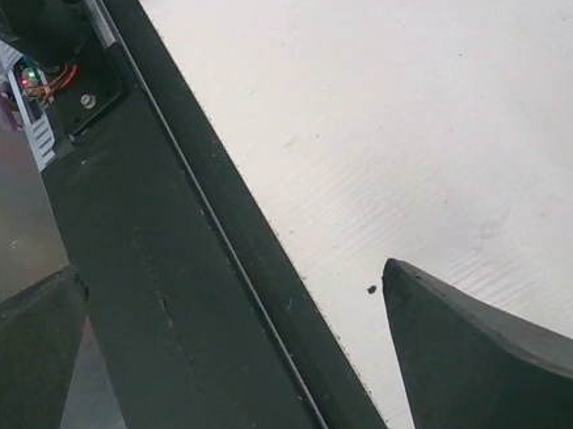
How far ahead of the fingertips, in the direction they point, is the black base rail at (198, 324)? Use mm. Answer in JSON. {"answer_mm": 90}
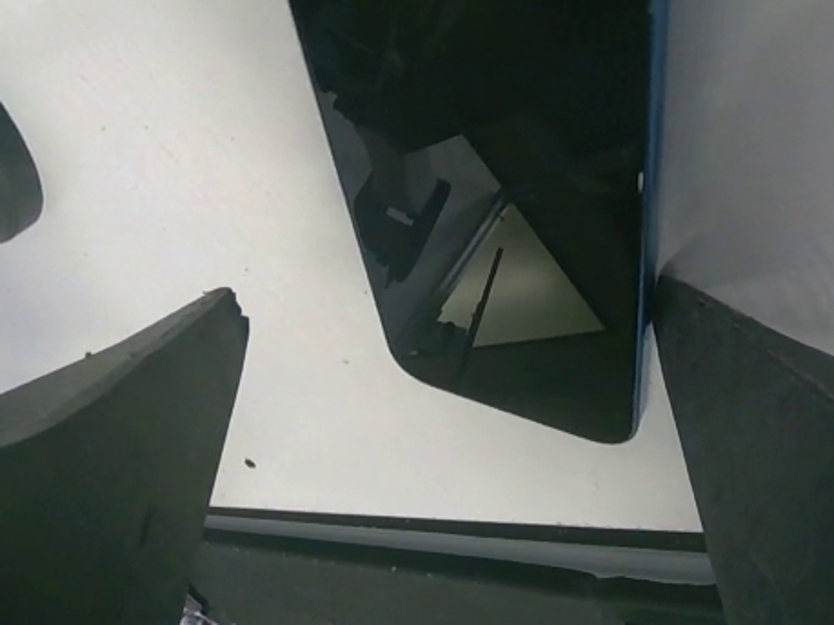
How far ahead of the fingertips, in the direction they point, is the phone at (482, 129)? Use mm. Answer in JSON. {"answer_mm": 16}
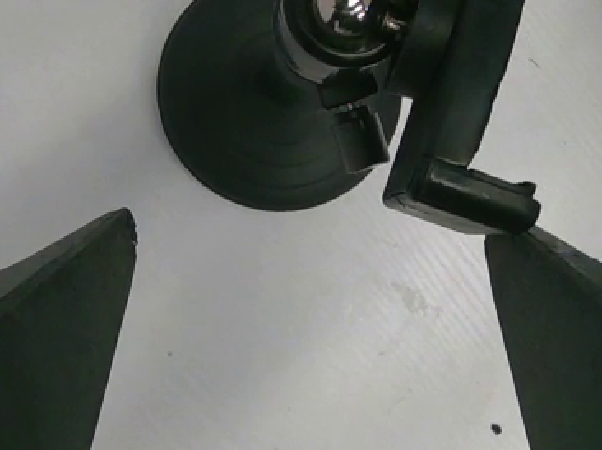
How far ahead of the fingertips, in the direction they point, is the empty clamp at (486, 43)? Use mm. Answer in JSON. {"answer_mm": 11}
